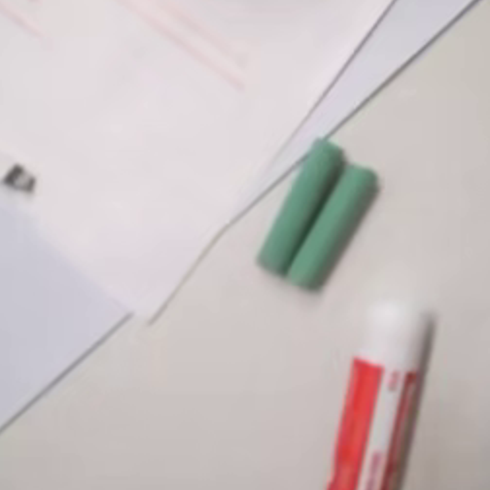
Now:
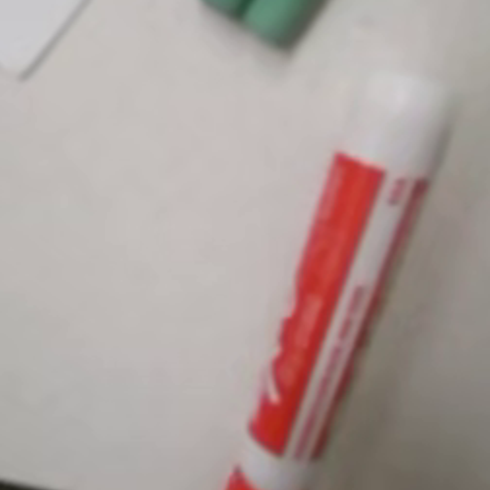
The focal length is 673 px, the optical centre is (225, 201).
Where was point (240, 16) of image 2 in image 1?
[284, 273]
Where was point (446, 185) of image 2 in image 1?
[435, 378]
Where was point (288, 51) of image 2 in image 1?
[317, 293]
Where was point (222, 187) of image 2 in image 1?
[281, 388]
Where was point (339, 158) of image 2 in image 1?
[355, 361]
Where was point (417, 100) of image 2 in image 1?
[398, 320]
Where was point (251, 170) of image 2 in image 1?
[300, 374]
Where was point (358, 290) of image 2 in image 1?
[375, 456]
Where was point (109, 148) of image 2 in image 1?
[205, 364]
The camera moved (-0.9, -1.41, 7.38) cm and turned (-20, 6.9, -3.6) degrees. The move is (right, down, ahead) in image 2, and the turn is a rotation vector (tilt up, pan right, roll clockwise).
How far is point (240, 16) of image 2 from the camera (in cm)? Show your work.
Same point in image 1: (284, 273)
Lens distortion: small
With the camera's turn undone = (284, 273) rotated by (20, -6.9, 3.6) degrees = (205, 36)
Disparity in x = 205 - 240 = -35 px
Pixels from centre = 205 - 225 = -20 px
Depth = (focal length · move right - pixels from centre · move ahead) / disparity = (673 · (-0.9) - (-20) · 7.38) / (-35) = (-605.7 - (-147.6)) / (-35) = -458.1 / (-35) = 13.1 cm
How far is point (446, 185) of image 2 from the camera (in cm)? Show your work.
Same point in image 1: (435, 378)
Lens distortion: small
With the camera's turn undone = (435, 378) rotated by (20, -6.9, 3.6) degrees = (340, 147)
Disparity in x = 340 - 446 = -106 px
Pixels from centre = 340 - 225 = 115 px
Depth = (focal length · move right - pixels from centre · move ahead) / disparity = (673 · (-0.9) - 115 · 7.38) / (-106) = (-605.7 - 848.7) / (-106) = -1454.4 / (-106) = 13.7 cm
